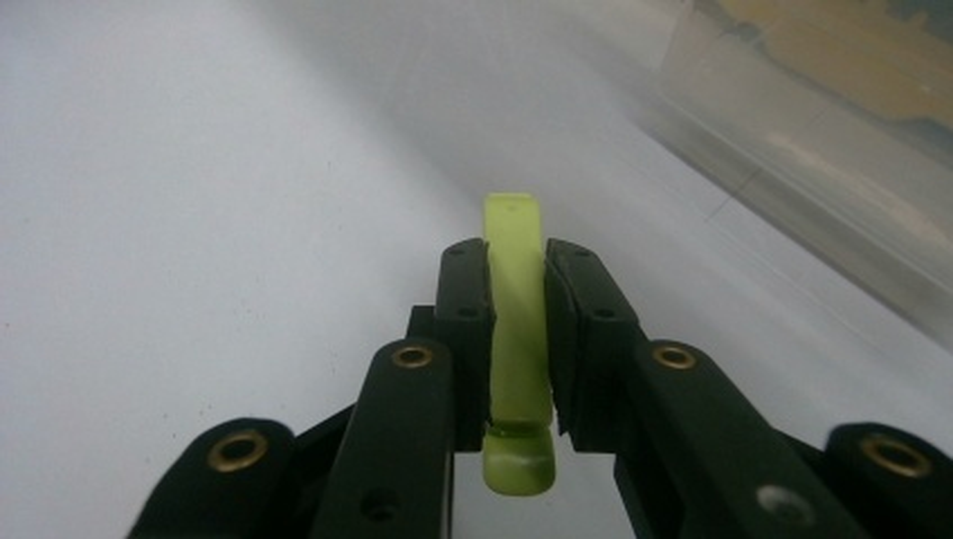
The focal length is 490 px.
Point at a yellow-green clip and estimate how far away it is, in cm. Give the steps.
Location: (518, 337)
Endpoints: (518, 194), (518, 495)
Size in pixels = 495 - 194 = 301 px
Physical size ≈ 5.6 cm
Depth = focal length * physical size / size in pixels = 490 * 5.6 / 301 = 9.1 cm
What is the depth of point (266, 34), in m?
0.204
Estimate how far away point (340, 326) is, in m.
0.140
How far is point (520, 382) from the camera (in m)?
0.087
